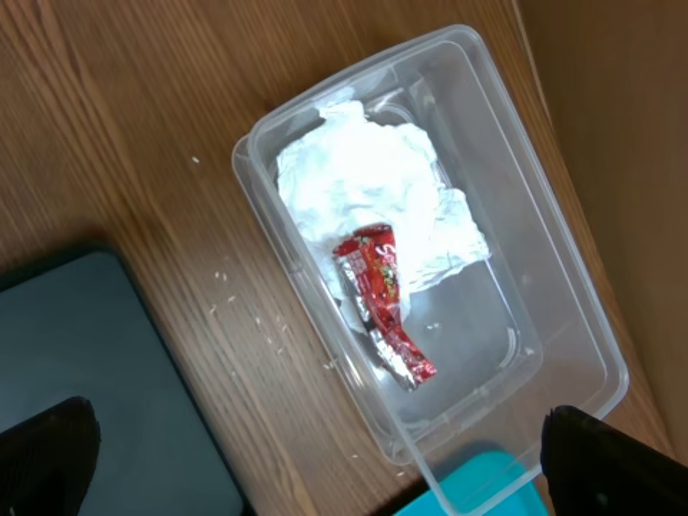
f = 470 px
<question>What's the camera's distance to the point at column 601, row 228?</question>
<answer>Depth: 0.498m.</answer>
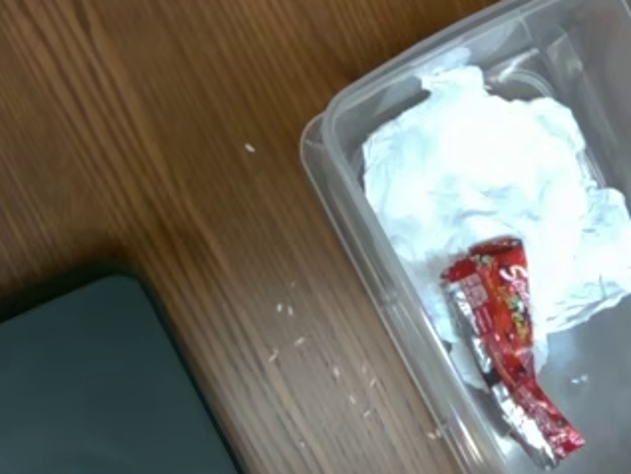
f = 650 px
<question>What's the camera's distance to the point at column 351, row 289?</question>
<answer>Depth: 0.390m.</answer>
